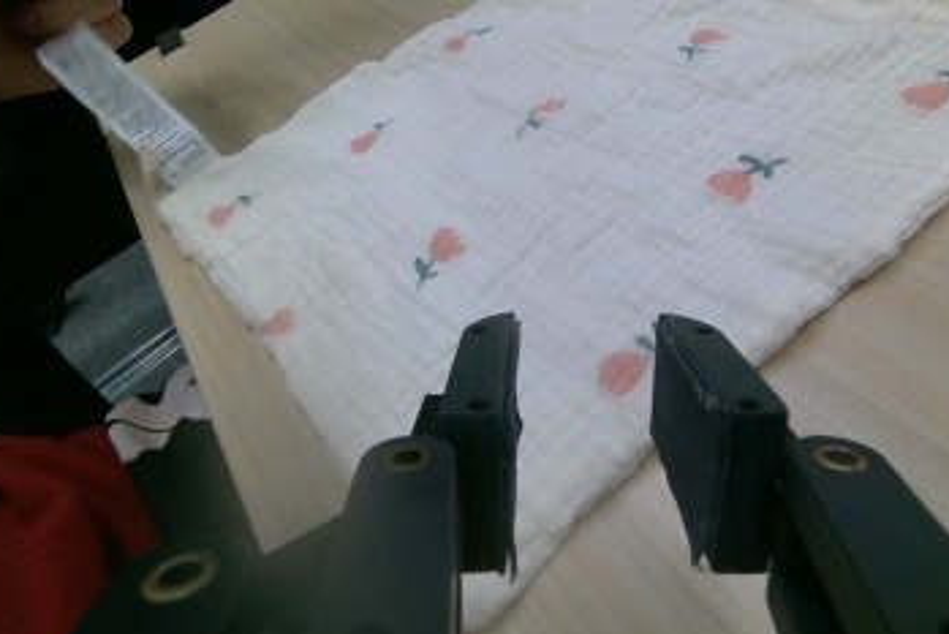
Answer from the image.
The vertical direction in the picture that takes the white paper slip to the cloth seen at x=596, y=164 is down.
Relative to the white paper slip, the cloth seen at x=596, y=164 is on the right in the image.
